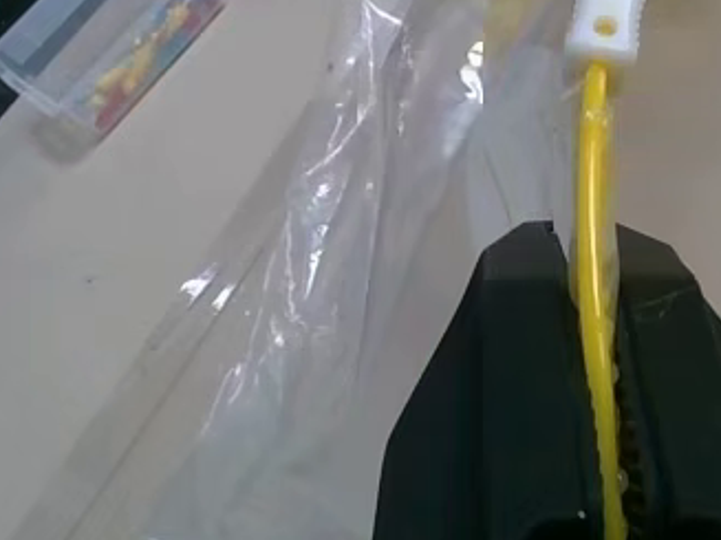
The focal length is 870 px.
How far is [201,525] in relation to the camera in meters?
0.199

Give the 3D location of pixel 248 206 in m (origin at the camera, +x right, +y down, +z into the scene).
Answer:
(-0.035, -0.020, 0.282)

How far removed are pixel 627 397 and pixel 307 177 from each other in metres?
0.184

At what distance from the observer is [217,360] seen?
0.238 meters

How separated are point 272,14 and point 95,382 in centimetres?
18.2

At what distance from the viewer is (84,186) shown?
0.411m

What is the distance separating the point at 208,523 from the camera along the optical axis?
19.8cm

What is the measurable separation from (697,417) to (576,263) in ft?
0.056

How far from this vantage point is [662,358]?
0.068 metres

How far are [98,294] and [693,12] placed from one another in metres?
0.222

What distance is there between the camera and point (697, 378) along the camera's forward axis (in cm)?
6.6

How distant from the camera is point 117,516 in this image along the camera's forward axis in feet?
0.747

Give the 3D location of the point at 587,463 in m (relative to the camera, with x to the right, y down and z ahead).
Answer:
(0.016, 0.014, 0.062)

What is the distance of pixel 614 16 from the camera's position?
0.261ft

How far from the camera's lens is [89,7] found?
459mm

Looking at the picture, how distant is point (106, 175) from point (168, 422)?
192mm

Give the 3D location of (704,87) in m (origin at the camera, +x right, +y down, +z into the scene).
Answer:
(0.070, -0.037, 0.169)
